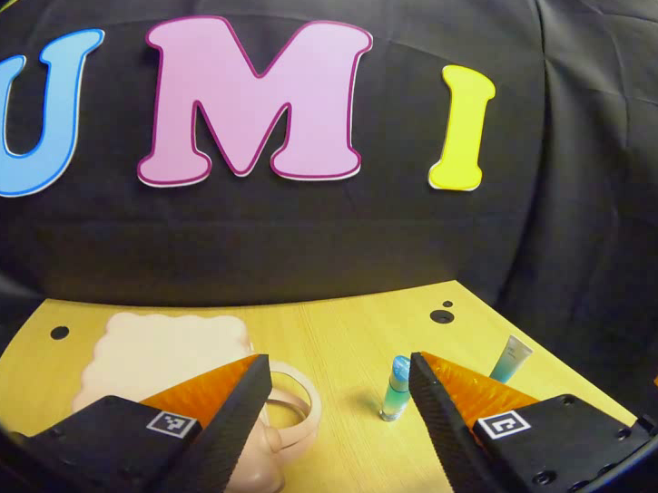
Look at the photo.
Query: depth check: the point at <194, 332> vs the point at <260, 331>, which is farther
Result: The point at <260, 331>
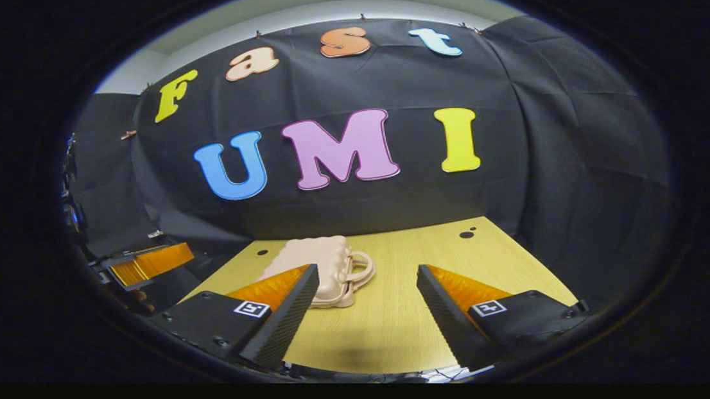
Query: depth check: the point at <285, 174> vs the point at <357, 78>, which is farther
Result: The point at <285, 174>
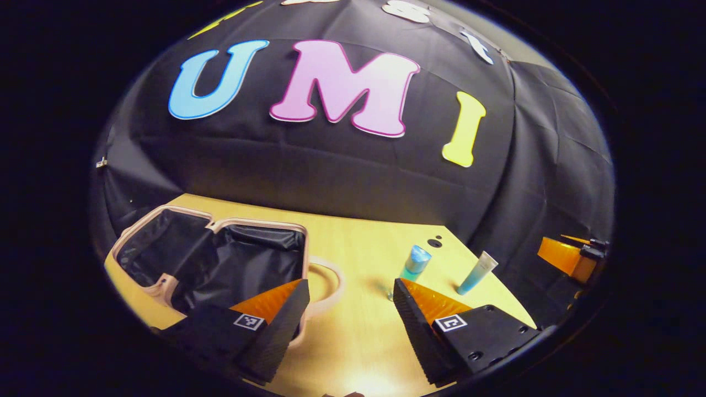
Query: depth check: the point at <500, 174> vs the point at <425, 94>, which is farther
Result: The point at <500, 174>
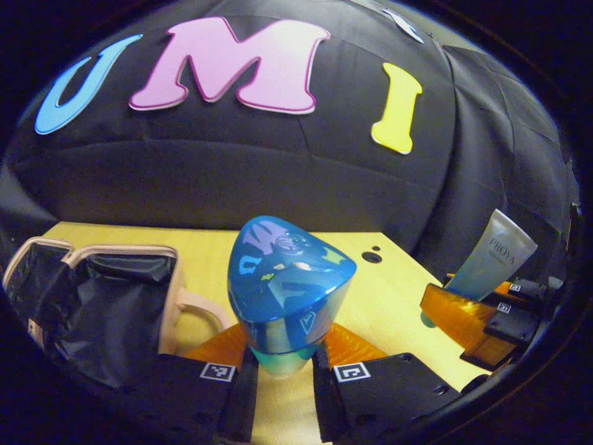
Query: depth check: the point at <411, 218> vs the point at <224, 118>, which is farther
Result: The point at <411, 218>
